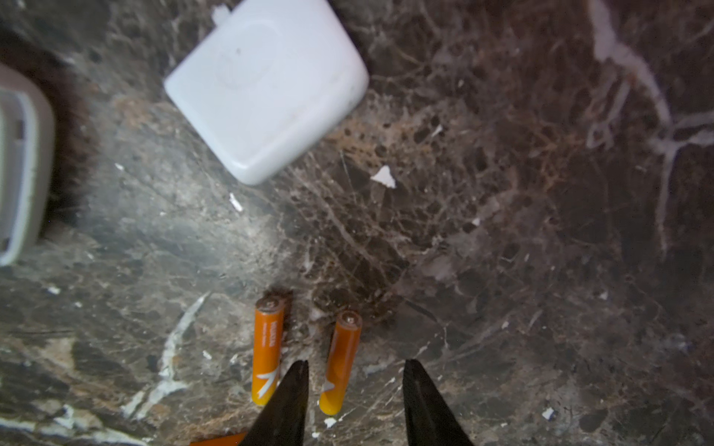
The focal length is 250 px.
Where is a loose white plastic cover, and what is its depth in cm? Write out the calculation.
Position in the image: (266, 84)
Edges: (198, 133), (339, 21)
Size in pixels = sqrt((339 - 198)^2 + (133 - 21)^2) = 180 px
Actual size ≈ 4.9 cm
Depth = focal length * actual size / size in pixels = 250 * 4.9 / 180 = 6.8 cm
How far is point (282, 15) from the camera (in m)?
0.065
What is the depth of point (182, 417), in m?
0.113
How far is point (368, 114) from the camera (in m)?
0.078
